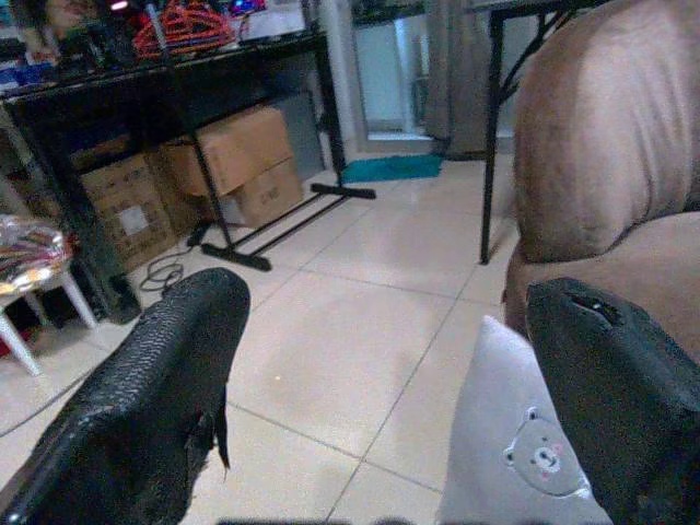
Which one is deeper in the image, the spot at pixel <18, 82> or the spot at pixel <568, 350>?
The spot at pixel <18, 82> is further away.

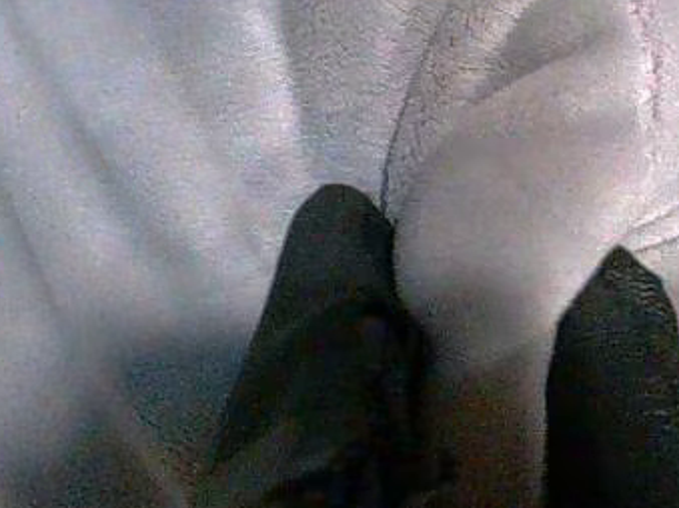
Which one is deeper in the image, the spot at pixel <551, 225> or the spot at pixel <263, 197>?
The spot at pixel <263, 197> is further away.

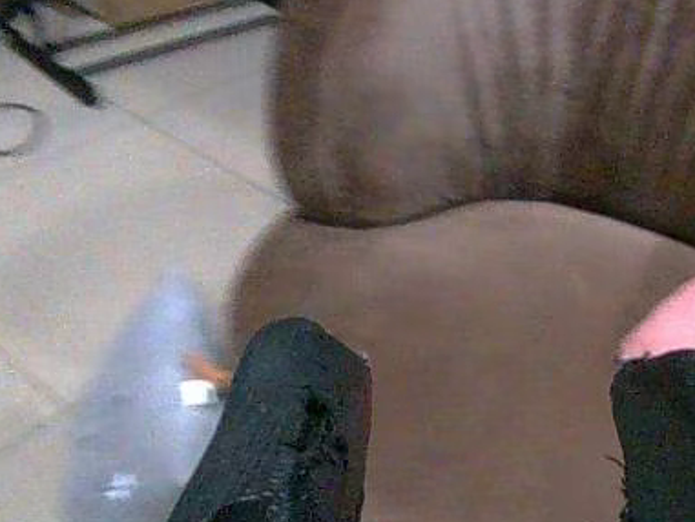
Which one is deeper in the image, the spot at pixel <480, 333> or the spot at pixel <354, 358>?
The spot at pixel <480, 333> is further away.

